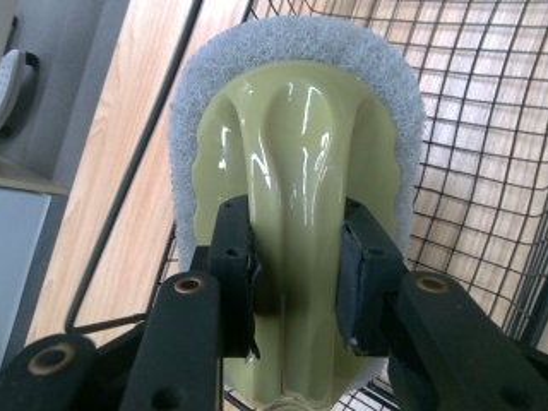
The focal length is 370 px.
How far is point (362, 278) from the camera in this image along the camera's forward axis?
7.9 centimetres

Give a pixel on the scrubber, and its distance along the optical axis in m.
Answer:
(300,172), 0.086 m

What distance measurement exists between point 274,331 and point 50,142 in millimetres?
1594

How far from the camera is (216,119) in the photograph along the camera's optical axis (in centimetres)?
9.8

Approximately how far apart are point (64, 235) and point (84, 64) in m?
1.26

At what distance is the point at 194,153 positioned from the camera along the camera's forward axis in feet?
0.36

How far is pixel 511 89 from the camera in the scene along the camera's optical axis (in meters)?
0.19

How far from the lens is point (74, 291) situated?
0.33m

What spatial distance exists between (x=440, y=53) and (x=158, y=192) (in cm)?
21.7

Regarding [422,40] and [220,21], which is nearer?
[422,40]

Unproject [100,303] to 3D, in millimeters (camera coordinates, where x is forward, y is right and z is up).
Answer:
(312, -151, -85)

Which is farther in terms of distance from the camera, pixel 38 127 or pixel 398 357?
pixel 38 127

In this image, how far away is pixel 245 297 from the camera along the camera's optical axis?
7.6 cm

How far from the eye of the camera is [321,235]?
0.284 feet

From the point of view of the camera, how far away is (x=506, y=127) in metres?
0.19

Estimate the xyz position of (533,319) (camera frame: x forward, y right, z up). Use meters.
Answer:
(0.109, 0.073, -0.032)

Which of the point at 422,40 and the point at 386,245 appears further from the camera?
the point at 422,40

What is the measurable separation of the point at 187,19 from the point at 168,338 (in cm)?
30.9
